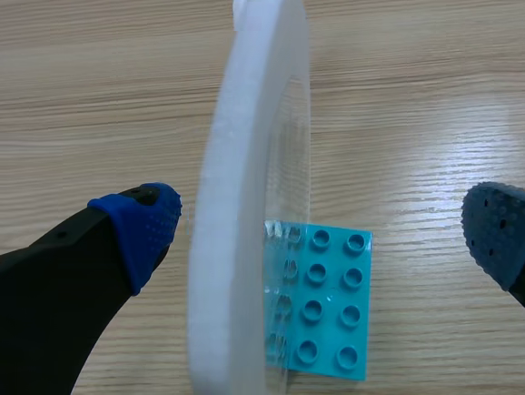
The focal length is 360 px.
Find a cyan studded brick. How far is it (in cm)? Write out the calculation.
Location: (332, 300)
Opposite edges: (313, 374), (318, 225)
Span in the image = sqrt((318 - 313)^2 + (374 - 225)^2) = 149 px
Real span: about 6.3 cm
Depth = focal length * real span / span in the image = 360 * 6.3 / 149 = 15.2 cm
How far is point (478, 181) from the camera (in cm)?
20.1
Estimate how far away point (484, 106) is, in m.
0.225
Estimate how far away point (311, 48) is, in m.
0.265
